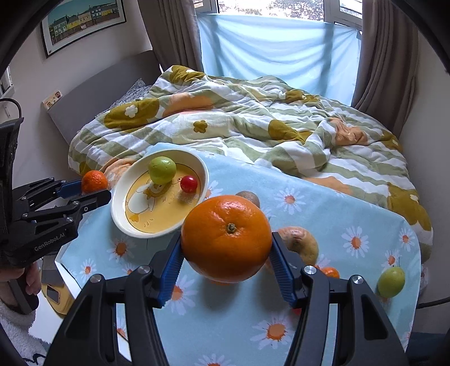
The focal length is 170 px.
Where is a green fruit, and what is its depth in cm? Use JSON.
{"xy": [161, 168], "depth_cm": 29.5}
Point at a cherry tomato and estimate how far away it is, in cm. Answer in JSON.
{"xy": [188, 183], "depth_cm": 29.6}
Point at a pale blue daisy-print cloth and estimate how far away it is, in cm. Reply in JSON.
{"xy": [210, 323], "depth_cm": 18.6}
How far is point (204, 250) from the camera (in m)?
0.088
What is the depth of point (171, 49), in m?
1.035
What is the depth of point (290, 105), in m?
0.864
